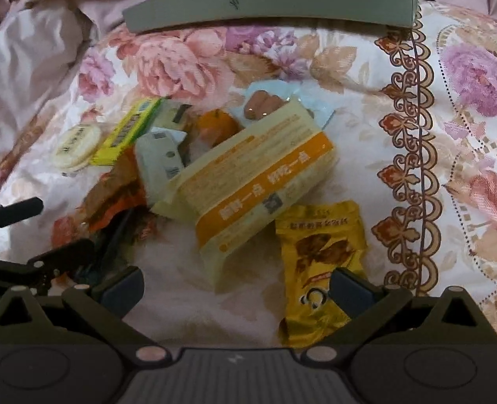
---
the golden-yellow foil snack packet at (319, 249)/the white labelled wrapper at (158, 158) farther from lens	the white labelled wrapper
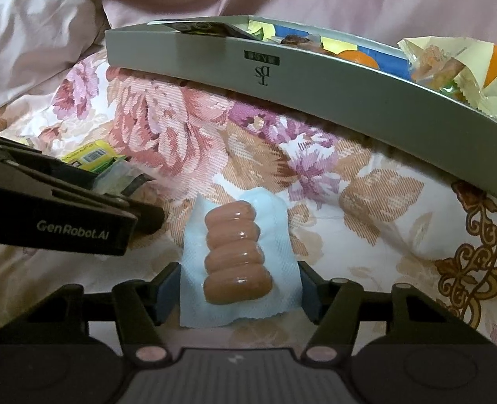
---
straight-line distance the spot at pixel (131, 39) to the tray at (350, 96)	7.2 inches
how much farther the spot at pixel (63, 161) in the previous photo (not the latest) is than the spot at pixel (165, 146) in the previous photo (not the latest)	1.6 inches
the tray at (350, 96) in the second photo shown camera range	5.2 inches
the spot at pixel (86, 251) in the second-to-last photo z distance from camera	7.0 inches
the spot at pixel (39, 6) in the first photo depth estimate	12.1 inches
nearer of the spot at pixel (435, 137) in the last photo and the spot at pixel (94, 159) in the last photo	the spot at pixel (435, 137) in the last photo
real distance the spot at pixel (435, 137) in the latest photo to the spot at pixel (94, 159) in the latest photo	9.5 inches
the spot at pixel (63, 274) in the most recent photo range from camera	5.9 inches
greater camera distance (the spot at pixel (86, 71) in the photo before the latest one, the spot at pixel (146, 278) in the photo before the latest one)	the spot at pixel (86, 71) in the photo before the latest one
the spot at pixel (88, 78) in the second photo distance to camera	11.4 inches
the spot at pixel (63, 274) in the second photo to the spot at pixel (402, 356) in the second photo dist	7.0 inches
